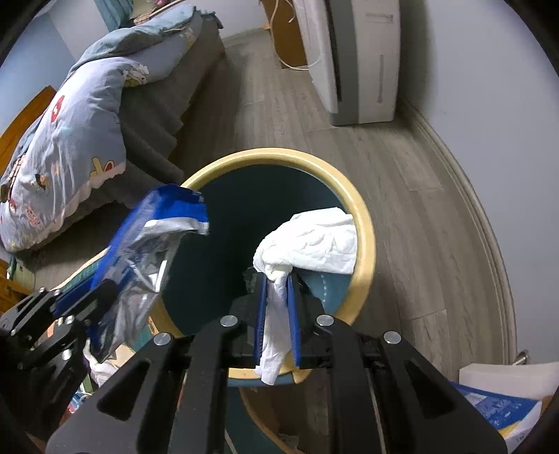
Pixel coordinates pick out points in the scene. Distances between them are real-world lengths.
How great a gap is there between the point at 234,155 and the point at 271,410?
45.5cm

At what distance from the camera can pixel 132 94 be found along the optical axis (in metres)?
0.389

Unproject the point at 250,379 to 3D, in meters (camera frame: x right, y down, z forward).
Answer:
(-0.022, 0.126, 0.147)

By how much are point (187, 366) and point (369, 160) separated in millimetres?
610

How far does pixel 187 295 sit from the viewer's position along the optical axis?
263 mm

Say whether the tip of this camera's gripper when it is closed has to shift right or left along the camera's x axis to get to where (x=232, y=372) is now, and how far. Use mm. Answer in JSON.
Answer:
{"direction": "left", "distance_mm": 38}

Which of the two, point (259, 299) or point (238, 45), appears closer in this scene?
point (259, 299)

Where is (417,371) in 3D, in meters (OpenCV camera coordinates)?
(0.046, 0.047, 0.047)

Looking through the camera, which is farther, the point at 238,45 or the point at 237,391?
the point at 238,45

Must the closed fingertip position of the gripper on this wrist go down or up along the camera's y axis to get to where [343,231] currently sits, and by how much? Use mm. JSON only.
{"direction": "up", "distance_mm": 35}

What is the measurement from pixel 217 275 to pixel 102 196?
0.441m

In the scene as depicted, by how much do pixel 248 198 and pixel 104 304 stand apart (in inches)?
9.38

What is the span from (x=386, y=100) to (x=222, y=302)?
2.344 feet

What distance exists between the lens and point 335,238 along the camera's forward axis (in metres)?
0.109

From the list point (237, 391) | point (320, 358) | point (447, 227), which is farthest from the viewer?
point (447, 227)

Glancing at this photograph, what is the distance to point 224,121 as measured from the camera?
789mm

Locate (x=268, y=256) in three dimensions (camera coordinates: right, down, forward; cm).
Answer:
(-0.4, 1.5, 11.6)

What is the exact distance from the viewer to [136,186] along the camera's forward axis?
0.450 meters

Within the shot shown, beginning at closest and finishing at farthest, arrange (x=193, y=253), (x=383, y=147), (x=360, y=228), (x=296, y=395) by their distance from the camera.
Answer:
1. (x=360, y=228)
2. (x=193, y=253)
3. (x=296, y=395)
4. (x=383, y=147)

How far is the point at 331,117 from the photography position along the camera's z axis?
2.015ft

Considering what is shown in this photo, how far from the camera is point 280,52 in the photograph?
2.815ft

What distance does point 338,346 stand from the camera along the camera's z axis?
6.3 centimetres

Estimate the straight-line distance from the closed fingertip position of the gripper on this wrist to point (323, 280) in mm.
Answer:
233

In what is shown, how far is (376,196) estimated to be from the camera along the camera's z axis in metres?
0.487

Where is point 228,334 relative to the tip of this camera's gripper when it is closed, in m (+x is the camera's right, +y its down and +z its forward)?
(-0.019, 0.002, -0.059)

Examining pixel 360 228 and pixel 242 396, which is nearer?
pixel 360 228

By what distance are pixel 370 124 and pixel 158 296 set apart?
28.88 inches
